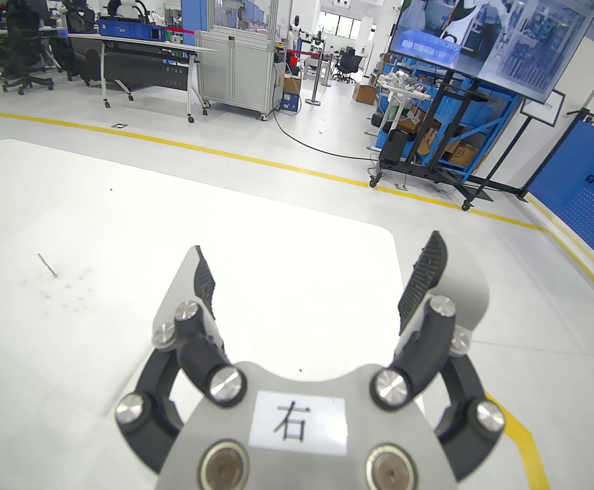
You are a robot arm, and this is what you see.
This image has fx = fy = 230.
What's the z-distance of pixel (528, 82) from the camera in m? Tell me briefly.
Answer: The depth is 1.37 m.
What's the z-distance of pixel (334, 188) from the camera in m? Tell me briefly.
Answer: The depth is 1.89 m.
What's the z-distance of pixel (136, 86) from the camera in m? Tell me briefly.
Answer: The depth is 3.00 m.
What's the z-distance of pixel (354, 154) from the camera in m? Tell me briefly.
Answer: The depth is 2.48 m.
What's the z-distance of pixel (126, 66) from the camera in m? Tell me briefly.
Answer: The depth is 2.28 m.
